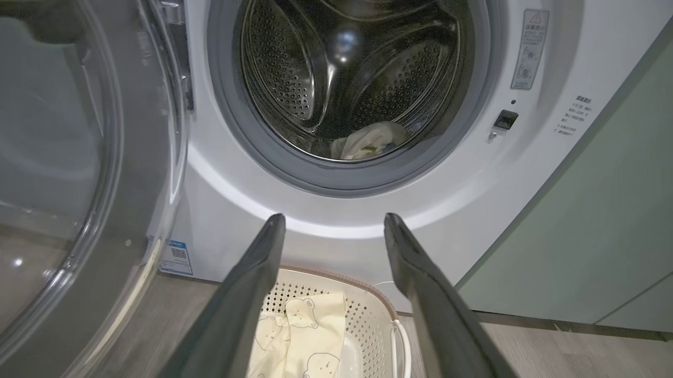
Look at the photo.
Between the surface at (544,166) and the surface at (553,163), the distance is 1.1 centimeters.
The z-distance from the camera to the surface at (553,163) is 32.8 centimeters.
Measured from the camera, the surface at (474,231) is 41.1 centimeters away.
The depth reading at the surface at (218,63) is 29.4 centimeters.
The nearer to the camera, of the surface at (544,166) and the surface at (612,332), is the surface at (544,166).
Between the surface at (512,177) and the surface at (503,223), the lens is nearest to the surface at (512,177).
